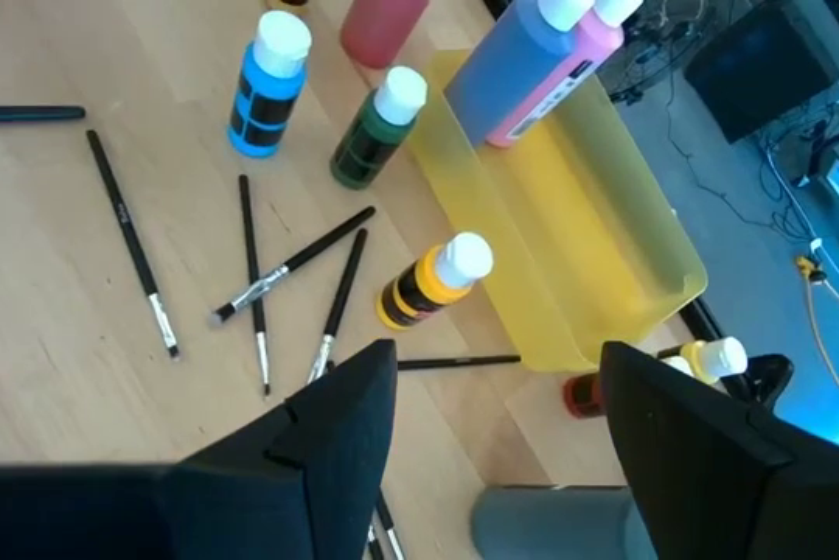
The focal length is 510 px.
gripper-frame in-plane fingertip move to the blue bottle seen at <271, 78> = left by 11.3 centimeters; up by 6.0 centimeters
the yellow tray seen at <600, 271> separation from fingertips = 38.4 centimeters
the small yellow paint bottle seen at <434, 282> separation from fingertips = 17.9 centimeters
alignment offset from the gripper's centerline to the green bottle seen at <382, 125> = left by 5.6 centimeters; up by 3.4 centimeters
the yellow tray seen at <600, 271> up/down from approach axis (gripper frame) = down by 10.6 centimeters
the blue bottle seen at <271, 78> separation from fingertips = 23.7 centimeters
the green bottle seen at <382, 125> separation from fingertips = 23.2 centimeters
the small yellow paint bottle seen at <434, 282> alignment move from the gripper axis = left by 2.4 centimeters; down by 4.8 centimeters
